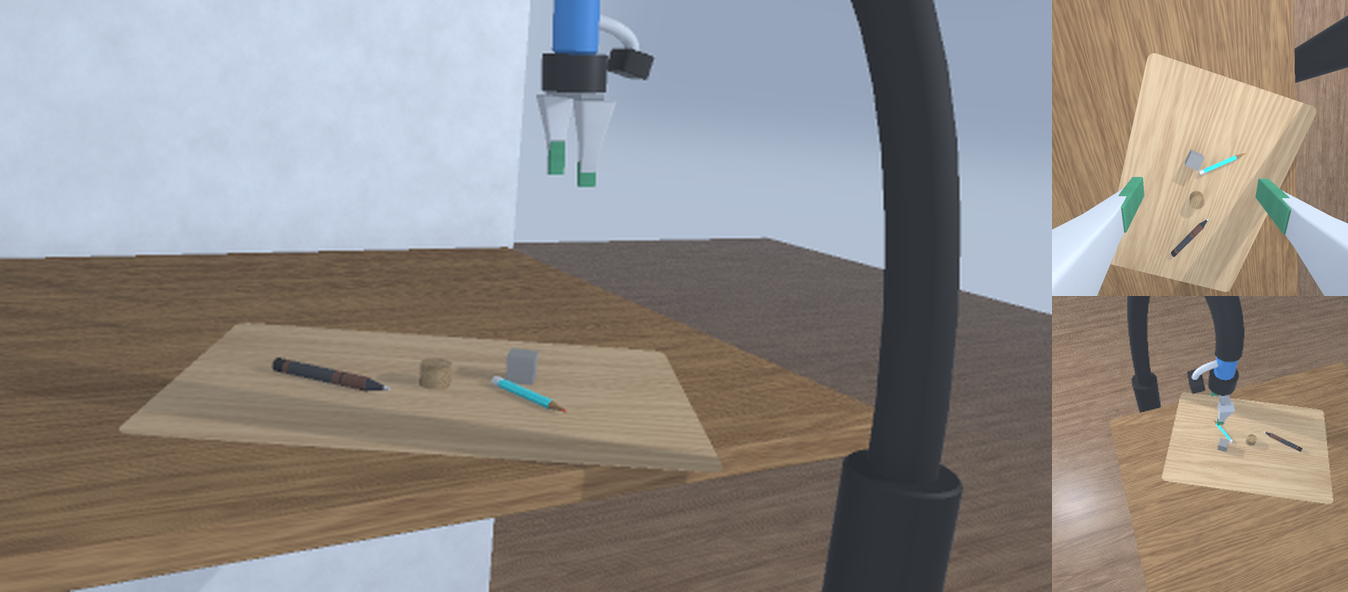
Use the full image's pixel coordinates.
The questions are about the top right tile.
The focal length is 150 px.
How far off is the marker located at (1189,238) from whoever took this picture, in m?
0.345 m
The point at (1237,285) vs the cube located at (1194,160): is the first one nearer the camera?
no
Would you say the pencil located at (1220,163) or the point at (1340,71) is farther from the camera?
the point at (1340,71)
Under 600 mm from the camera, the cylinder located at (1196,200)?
yes
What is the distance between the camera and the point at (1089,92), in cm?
27.4 cm
